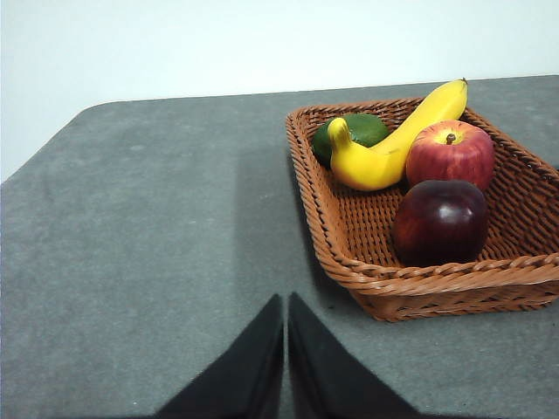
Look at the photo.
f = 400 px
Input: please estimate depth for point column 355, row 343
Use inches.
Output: Approx. 9.9in.
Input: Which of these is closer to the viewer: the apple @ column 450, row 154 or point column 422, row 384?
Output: Point column 422, row 384.
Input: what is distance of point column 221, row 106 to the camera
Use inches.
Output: Approx. 25.9in.
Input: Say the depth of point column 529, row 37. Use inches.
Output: Approx. 27.3in.
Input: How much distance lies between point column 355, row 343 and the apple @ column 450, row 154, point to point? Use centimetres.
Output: Approx. 16.5cm.
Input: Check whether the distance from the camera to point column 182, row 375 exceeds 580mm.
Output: Nope.
